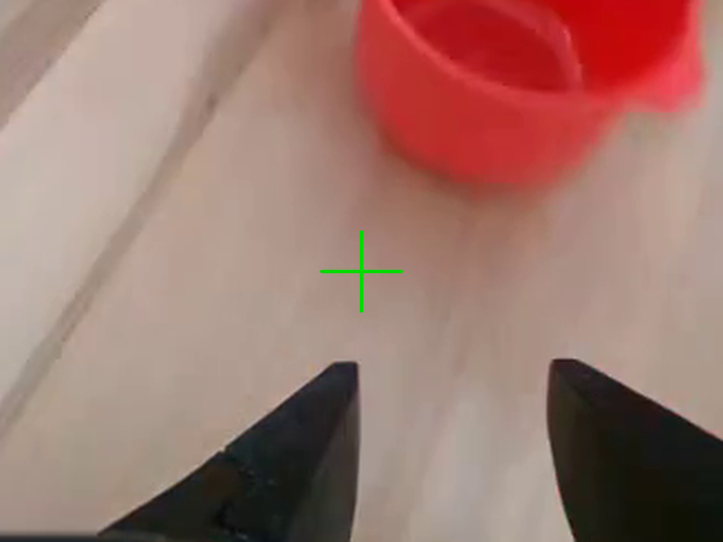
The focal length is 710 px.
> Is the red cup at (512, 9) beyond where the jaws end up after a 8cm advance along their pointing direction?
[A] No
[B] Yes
B
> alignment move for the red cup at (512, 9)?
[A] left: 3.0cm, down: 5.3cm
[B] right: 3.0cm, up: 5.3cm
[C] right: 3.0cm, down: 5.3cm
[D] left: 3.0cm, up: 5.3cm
B
